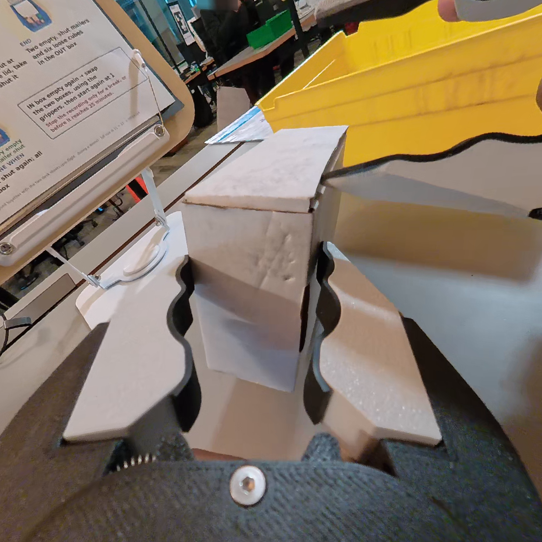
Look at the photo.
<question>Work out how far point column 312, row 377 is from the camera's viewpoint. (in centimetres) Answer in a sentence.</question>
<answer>The distance between the lens and point column 312, row 377 is 7.6 centimetres.</answer>
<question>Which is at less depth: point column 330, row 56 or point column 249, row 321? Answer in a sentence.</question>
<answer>From the camera's viewpoint, the closer of point column 330, row 56 and point column 249, row 321 is point column 249, row 321.</answer>
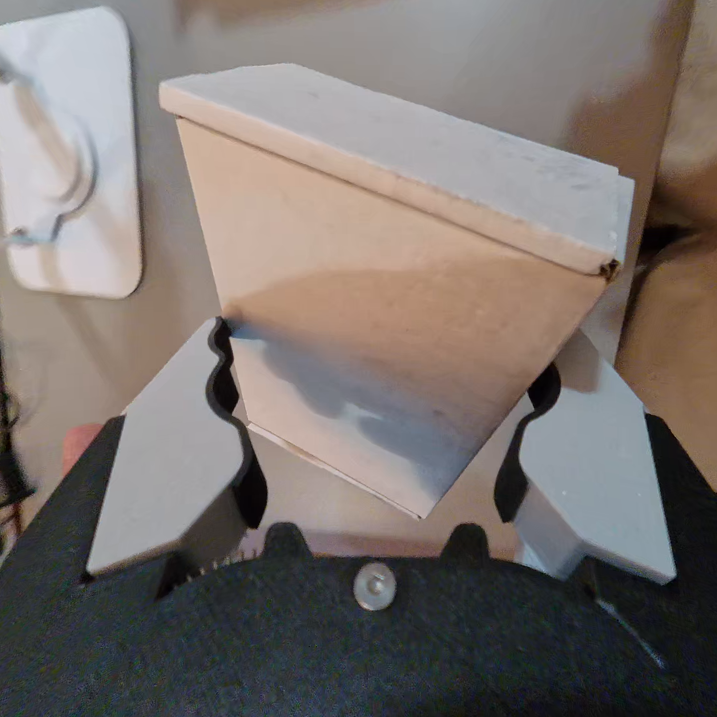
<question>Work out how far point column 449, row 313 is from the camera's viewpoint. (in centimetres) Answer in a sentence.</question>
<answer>The distance between the lens and point column 449, row 313 is 8.6 centimetres.</answer>
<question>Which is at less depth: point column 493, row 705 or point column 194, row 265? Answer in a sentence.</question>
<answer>From the camera's viewpoint, the closer of point column 493, row 705 and point column 194, row 265 is point column 493, row 705.</answer>
